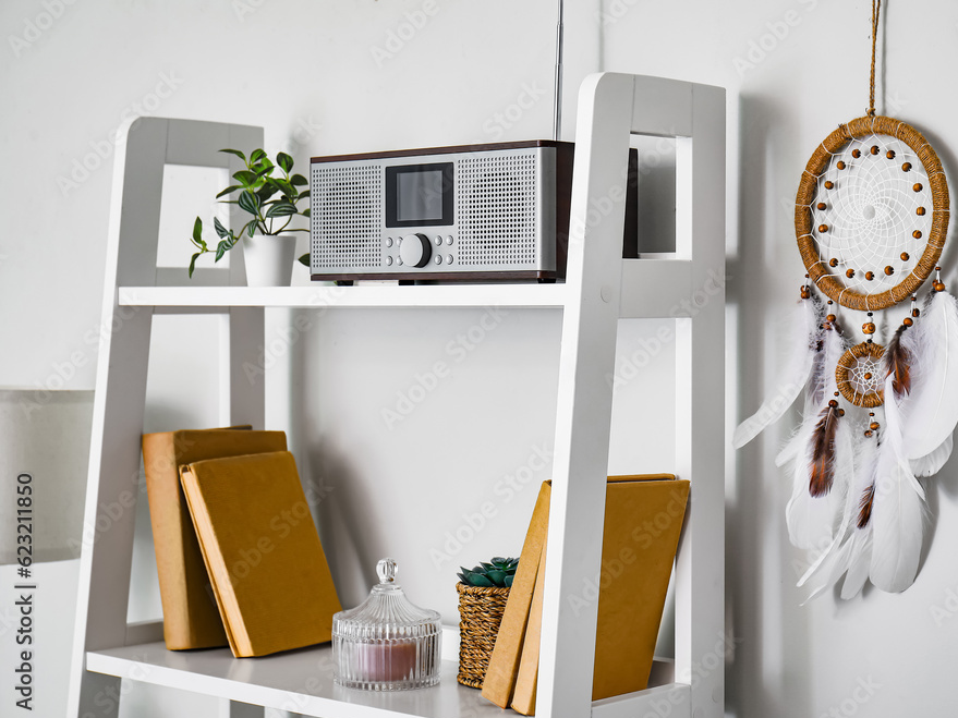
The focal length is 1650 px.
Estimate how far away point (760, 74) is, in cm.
163.2
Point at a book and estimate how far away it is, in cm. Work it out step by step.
Location: (620, 586)
Opposite edges: (533, 713), (668, 475)
Apparent size = √((668 - 533)² + (713 - 475)²) = 274 px
Actual size ≈ 25.4 cm
Distance from the camera = focal length × actual size / apparent size = 1650 × 25.4 / 274 = 153.0 cm
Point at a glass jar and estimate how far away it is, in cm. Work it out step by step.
Location: (387, 640)
Opposite edges: (386, 558), (388, 690)
Apparent size = √((388 - 386)² + (690 - 558)²) = 132 px
Actual size ≈ 13.2 cm
Distance from the camera = focal length × actual size / apparent size = 1650 × 13.2 / 132 = 165.0 cm
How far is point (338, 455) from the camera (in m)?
1.947
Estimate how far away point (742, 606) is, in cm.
164.4
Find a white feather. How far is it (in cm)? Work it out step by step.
Location: (937, 375)
Opposite edges: (922, 458), (950, 294)
Apparent size = √((950 - 922)² + (458 - 294)²) = 166 px
Actual size ≈ 15.0 cm
Distance from the camera = focal length × actual size / apparent size = 1650 × 15.0 / 166 = 149.1 cm
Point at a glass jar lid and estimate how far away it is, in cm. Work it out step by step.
Location: (386, 612)
Opposite edges: (334, 618), (437, 611)
Apparent size = √((437 - 334)² + (618 - 611)²) = 103 px
Actual size ≈ 10.5 cm
Distance from the camera = focal length × actual size / apparent size = 1650 × 10.5 / 103 = 168.2 cm
